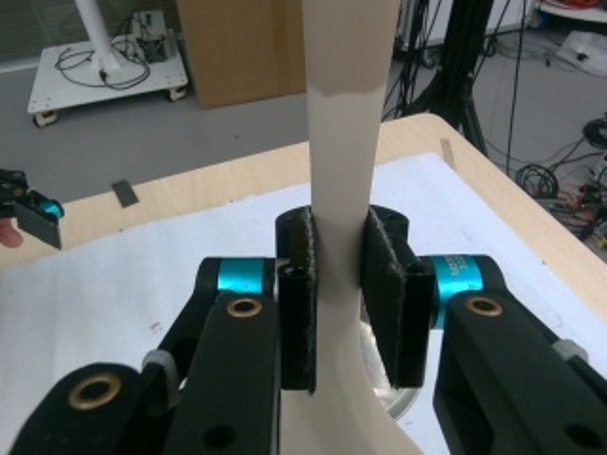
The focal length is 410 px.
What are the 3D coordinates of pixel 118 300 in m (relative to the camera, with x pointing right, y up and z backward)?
(-0.171, -0.068, -0.378)

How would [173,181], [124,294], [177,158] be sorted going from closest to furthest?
[124,294], [173,181], [177,158]

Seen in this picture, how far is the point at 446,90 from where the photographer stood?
125.9 centimetres

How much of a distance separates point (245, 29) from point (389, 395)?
1607 mm

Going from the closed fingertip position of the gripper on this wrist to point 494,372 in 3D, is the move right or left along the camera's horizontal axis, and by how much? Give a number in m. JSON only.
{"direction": "right", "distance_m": 0.018}

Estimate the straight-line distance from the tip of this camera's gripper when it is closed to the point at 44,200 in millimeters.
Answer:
244

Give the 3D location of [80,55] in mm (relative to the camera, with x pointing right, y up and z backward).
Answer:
(-1086, 837, -1973)

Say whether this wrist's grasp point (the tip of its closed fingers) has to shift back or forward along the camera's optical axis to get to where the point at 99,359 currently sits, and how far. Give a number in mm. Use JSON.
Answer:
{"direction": "forward", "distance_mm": 225}

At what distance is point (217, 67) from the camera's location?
1.681m

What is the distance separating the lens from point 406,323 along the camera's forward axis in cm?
7.8

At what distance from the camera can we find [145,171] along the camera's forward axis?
150.7 cm

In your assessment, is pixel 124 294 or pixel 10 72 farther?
pixel 10 72

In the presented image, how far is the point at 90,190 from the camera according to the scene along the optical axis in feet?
4.721

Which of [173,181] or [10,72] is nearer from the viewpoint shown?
[173,181]

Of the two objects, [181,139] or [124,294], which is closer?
[124,294]

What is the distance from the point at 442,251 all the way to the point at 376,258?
341 millimetres

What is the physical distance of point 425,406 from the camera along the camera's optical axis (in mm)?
307

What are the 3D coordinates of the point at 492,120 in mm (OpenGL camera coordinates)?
(793, 451, -1741)

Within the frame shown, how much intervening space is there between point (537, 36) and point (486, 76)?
0.596 m

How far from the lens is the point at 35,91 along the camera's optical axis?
5.772ft

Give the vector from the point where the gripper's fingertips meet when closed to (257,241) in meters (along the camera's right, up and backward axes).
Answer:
(-0.055, -0.008, -0.311)

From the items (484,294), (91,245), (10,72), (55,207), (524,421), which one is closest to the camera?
(524,421)

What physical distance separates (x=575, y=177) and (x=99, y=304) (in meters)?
1.618

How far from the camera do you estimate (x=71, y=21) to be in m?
2.076

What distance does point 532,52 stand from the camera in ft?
7.098

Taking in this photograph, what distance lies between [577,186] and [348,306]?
1.636 m

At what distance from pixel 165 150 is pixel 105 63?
629 mm
